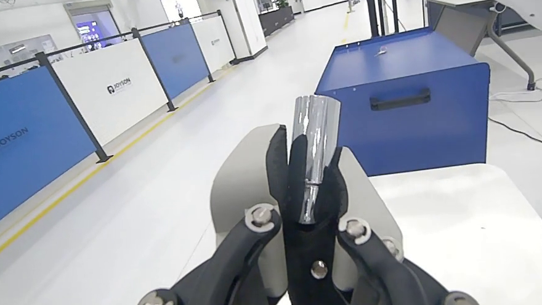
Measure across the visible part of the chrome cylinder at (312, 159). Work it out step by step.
Actual span ≈ 5.2 cm
Edges: (307, 223), (318, 95)
Span in pixels = √((318 − 307)² + (223 − 95)²) = 128 px
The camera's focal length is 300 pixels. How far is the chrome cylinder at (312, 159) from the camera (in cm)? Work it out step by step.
Depth = focal length × actual span / span in pixels = 300 × 5.2 / 128 = 12.2 cm
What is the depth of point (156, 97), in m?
4.048
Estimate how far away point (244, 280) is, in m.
0.077
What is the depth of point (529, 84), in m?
2.283
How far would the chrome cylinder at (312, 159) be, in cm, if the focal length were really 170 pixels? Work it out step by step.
Depth = focal length × actual span / span in pixels = 170 × 5.2 / 128 = 6.9 cm
